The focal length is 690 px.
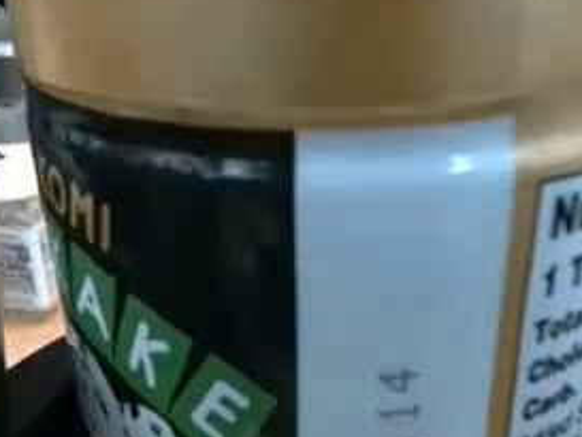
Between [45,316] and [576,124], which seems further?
[45,316]

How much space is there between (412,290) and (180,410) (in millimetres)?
24

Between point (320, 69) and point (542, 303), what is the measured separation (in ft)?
0.089

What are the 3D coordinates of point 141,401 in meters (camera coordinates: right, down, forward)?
(-0.014, 0.017, 0.063)

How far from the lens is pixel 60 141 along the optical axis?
5.9 cm

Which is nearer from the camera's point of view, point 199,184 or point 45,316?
point 199,184

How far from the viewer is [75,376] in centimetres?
7.4

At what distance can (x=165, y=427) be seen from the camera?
0.063m

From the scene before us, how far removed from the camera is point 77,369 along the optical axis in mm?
72

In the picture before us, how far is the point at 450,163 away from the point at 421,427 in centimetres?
2.3

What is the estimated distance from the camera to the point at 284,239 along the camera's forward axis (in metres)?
0.053

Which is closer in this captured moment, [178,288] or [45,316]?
[178,288]

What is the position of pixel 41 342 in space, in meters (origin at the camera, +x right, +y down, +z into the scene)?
(-0.173, 0.086, 0.468)

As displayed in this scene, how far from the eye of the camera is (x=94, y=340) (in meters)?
0.065

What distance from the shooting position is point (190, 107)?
52mm

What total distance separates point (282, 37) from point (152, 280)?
0.023m

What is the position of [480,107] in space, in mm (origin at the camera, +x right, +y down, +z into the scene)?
(14, -8, 51)

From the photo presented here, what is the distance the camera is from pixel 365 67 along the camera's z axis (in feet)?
0.163

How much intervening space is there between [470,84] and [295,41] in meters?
0.013

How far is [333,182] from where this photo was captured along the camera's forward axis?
0.051 m
